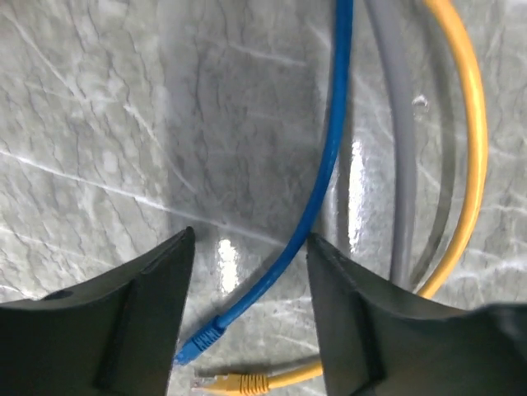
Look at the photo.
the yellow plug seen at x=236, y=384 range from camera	17.4 cm.
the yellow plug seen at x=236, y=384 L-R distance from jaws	Left: 0.7 cm.
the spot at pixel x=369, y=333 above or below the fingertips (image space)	Below.
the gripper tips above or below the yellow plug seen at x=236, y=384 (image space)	Above.
